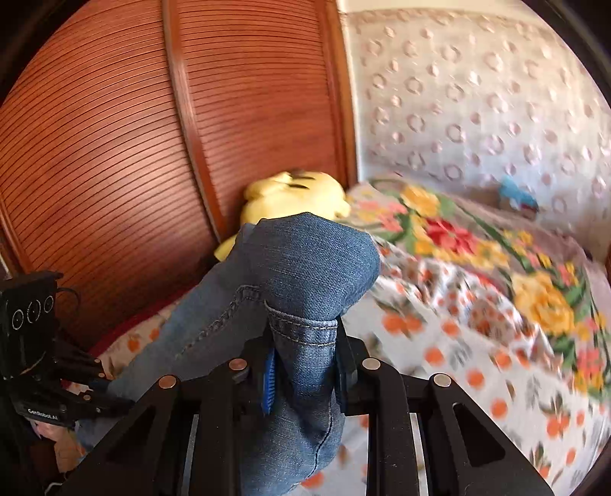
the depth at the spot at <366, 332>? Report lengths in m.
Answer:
0.252m
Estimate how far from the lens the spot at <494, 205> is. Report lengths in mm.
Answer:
1366mm
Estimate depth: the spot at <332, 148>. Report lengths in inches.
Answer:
42.6in
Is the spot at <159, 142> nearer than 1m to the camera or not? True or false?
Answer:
true
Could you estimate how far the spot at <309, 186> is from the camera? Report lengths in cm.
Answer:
81.1cm
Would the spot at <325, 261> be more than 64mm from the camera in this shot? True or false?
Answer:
true
